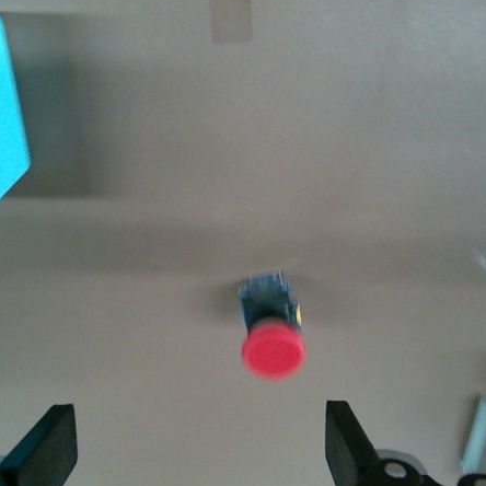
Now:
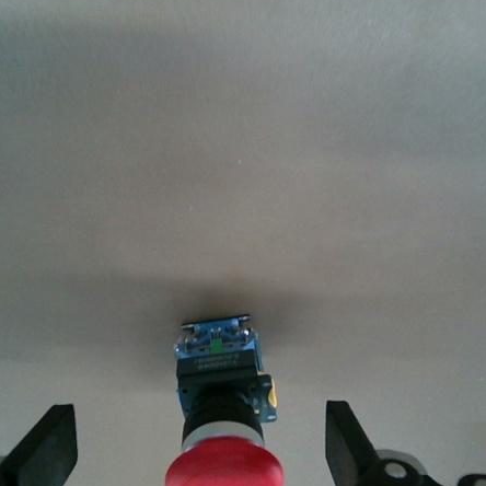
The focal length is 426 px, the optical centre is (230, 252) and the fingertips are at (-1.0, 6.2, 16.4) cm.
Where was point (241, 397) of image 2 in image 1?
[280, 312]
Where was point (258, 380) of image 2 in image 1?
[290, 304]
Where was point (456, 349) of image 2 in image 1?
[418, 296]
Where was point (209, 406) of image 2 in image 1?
[262, 314]
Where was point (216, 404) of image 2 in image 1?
[266, 313]
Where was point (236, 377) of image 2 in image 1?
[277, 301]
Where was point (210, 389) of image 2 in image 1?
[262, 309]
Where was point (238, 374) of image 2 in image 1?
[278, 300]
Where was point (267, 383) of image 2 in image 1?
[295, 307]
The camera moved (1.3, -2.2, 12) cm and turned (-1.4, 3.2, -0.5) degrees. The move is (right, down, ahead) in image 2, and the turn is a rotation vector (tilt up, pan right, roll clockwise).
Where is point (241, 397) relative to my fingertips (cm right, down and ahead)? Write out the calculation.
In image 1: (280, 312)
Lens distortion: small
With the camera's turn undone = (280, 312) rotated by (1.4, -3.2, 0.5) degrees = (255, 301)
Disparity in y = 301 - 397 = -96 px
Pixels from centre = 301 - 252 = 49 px
Depth = (focal length · move down - pixels from centre · move ahead) / disparity = (426 · (-2.2) - 49 · 12) / (-96) = (-937.2 - 588) / (-96) = -1525.2 / (-96) = 15.9 cm
Right of the camera = (x - centre x) · depth / focal length = (241 - 230) · 15.9 / 426 = 0.4 cm
Down from the camera = (y - centre y) · depth / focal length = (397 - 252) · 15.9 / 426 = 5.4 cm
Offset = (right, down, depth) - fingertips = (0.4, 5.4, 15.9) - (-1.0, 6.2, 16.4) = (1.4, -0.8, -0.5) cm
Would closing now pinch that exact spot? yes
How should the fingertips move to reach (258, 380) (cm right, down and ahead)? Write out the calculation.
In image 1: (290, 304)
Lens distortion: small
With the camera's turn undone = (290, 304) rotated by (1.4, -3.2, 0.5) degrees = (265, 294)
Disparity in y = 294 - 380 = -86 px
Pixels from centre = 294 - 252 = 42 px
Depth = (focal length · move down - pixels from centre · move ahead) / disparity = (426 · (-2.2) - 42 · 12) / (-86) = (-937.2 - 504) / (-86) = -1441.2 / (-86) = 16.8 cm
Right of the camera = (x - centre x) · depth / focal length = (258 - 230) · 16.8 / 426 = 1.1 cm
Down from the camera = (y - centre y) · depth / focal length = (380 - 252) · 16.8 / 426 = 5.0 cm
Offset = (right, down, depth) - fingertips = (1.1, 5.0, 16.8) - (-1.0, 6.2, 16.4) = (2.1, -1.2, 0.4) cm
Would closing now pinch that exact spot? maybe
